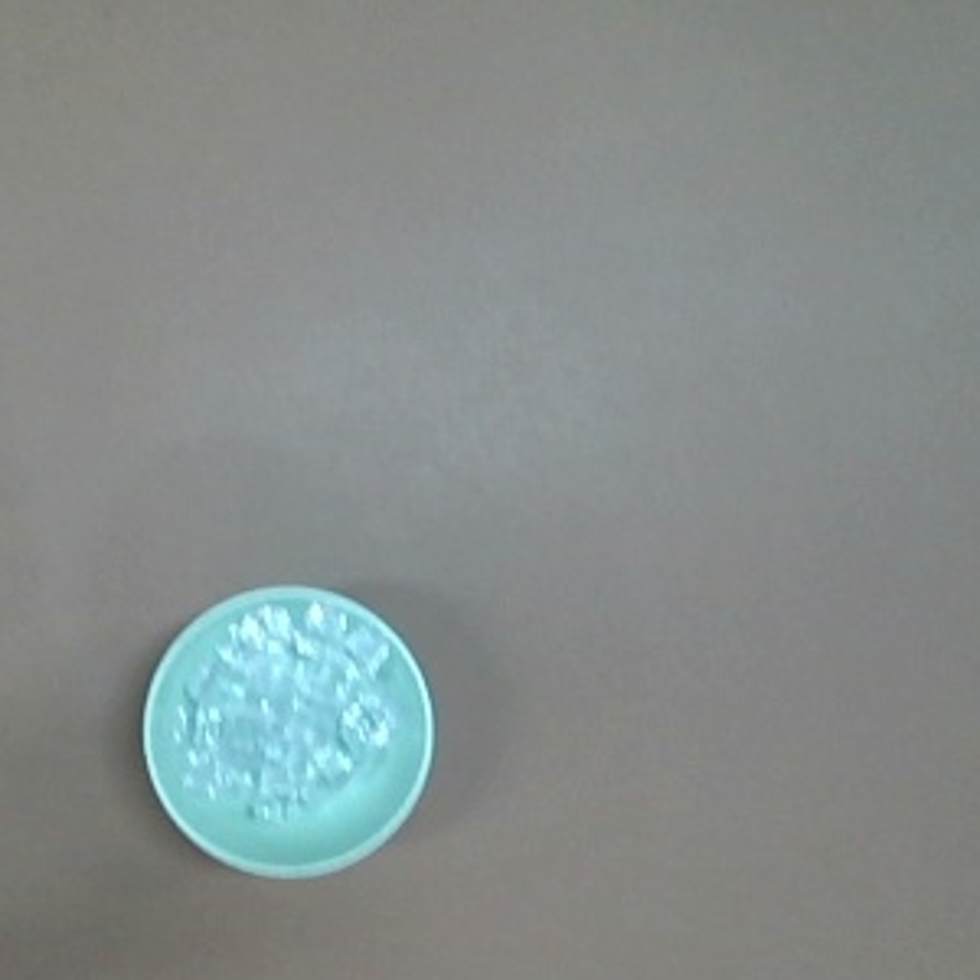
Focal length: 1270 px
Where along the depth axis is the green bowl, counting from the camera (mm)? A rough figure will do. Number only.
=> 604
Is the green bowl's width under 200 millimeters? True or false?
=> true
